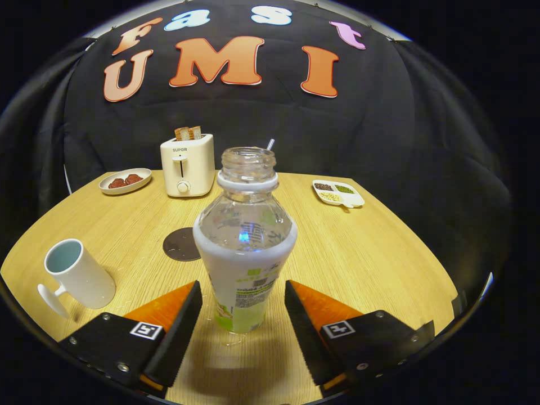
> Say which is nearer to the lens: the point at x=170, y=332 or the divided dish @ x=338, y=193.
That would be the point at x=170, y=332.
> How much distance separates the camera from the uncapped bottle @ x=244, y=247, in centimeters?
Approximately 9 centimeters.
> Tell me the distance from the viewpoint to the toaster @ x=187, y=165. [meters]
Close to 0.40 meters.
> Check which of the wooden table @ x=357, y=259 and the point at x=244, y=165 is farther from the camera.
The wooden table @ x=357, y=259, by depth.
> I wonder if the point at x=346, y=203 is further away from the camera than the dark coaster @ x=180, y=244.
yes
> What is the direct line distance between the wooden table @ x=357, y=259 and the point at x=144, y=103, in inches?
About 37 inches, straight-line.
